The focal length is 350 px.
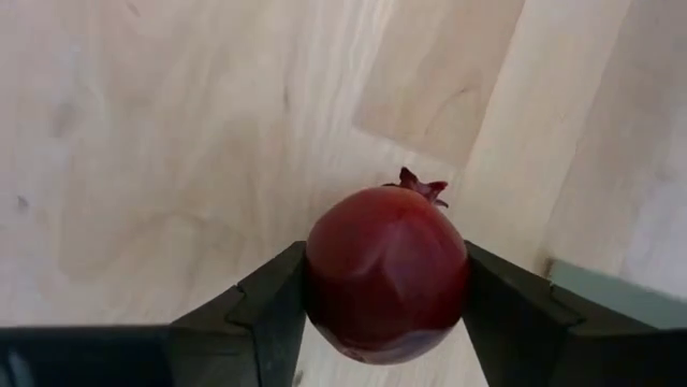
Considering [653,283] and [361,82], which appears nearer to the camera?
[361,82]

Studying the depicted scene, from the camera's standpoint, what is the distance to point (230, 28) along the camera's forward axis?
0.361ft

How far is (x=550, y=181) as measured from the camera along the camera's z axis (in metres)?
0.147

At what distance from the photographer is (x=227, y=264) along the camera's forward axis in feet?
0.387

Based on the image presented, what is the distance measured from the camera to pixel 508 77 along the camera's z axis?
0.137 m

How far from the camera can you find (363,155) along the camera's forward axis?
126mm

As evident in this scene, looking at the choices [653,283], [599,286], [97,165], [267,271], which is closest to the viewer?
[267,271]

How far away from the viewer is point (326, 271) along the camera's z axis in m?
0.086

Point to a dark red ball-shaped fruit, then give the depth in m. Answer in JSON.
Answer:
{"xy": [386, 273], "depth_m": 0.081}

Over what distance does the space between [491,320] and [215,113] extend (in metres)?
0.099

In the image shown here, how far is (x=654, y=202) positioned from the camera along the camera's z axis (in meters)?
0.164

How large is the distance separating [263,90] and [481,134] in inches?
3.32

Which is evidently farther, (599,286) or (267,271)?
(599,286)

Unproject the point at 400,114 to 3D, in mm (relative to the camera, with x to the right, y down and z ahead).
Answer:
(21, -30, 127)

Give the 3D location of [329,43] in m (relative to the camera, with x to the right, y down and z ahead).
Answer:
(-0.005, -0.052, 0.118)

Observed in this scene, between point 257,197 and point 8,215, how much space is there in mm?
71

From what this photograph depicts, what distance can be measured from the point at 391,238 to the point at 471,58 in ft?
0.286

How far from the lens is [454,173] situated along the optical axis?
0.445ft
